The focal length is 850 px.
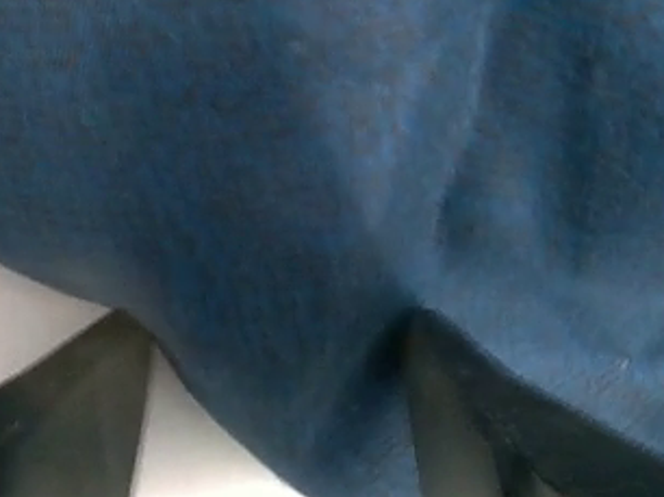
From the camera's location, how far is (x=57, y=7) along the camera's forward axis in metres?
0.121

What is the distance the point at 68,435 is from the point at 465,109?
79 millimetres

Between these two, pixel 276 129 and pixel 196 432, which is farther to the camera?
pixel 196 432

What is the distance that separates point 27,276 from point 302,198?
0.158ft

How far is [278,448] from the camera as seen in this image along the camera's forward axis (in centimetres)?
13.9

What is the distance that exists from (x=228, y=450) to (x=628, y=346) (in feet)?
0.248

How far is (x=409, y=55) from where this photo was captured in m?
0.129

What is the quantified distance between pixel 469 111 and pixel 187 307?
0.181 feet

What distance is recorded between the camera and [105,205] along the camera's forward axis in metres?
0.128

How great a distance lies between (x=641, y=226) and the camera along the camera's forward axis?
0.482ft

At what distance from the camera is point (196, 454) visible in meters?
0.149

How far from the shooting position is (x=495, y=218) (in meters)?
0.145

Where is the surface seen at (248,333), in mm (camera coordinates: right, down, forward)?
(-13, 13, 132)

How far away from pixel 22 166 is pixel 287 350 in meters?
0.049

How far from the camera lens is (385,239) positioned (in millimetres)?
131

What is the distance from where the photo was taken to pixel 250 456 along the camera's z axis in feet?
0.500

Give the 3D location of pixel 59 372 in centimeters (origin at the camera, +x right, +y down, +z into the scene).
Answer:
(-3.6, 1.6, 11.1)

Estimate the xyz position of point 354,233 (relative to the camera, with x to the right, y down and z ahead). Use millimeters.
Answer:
(3, -2, 129)

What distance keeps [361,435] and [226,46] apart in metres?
0.067

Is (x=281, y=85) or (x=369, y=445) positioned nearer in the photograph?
(x=281, y=85)
